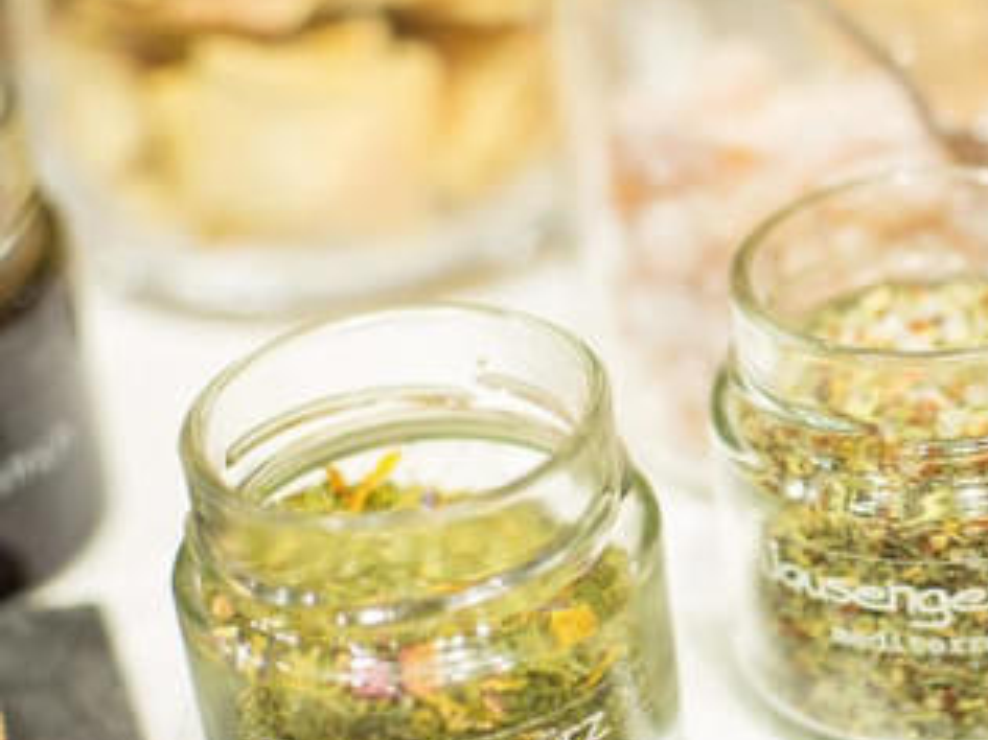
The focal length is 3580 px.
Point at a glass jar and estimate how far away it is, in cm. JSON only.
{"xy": [428, 613], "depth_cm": 47.1}
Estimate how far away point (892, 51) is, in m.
0.594
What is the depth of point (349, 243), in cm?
63.6
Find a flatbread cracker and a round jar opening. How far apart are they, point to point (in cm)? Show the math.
Flatbread cracker: at (302, 133), depth ≈ 61.2 cm
Round jar opening: at (396, 431), depth ≈ 52.1 cm
Gap across the image ≈ 6.0 cm
Depth gap = 61.2 - 52.1 = 9.1 cm
Total distance = √(gap across the image² + depth gap²) = √(6.0² + 9.1²) = 10.9 cm
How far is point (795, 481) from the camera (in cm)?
50.7
